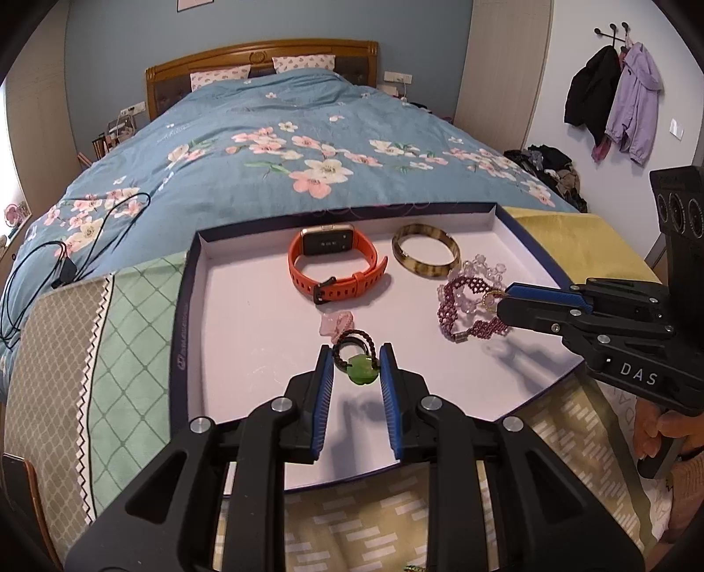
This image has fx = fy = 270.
> From where this photo was taken, how far away is point (526,108)?
It's about 1363 millimetres away.
> Point (484,432) or point (234,372): which one is farther away from the camera?
point (234,372)
> How far back from point (309,329) is point (579,275) along the optical axis?
Depth difference is 67 millimetres.
> In the actual world, point (241,91) is how far from point (526,108)?
Roughly 1946 millimetres.
> Tell me how far it is between point (234,372) and point (484,432).
Straight line: 138 millimetres.
> What's the range from the camera to point (241,91)?
Its depth is about 1246 millimetres.
> I'd like to know the distance between point (170,449) and point (579,275).
It's about 373 millimetres.
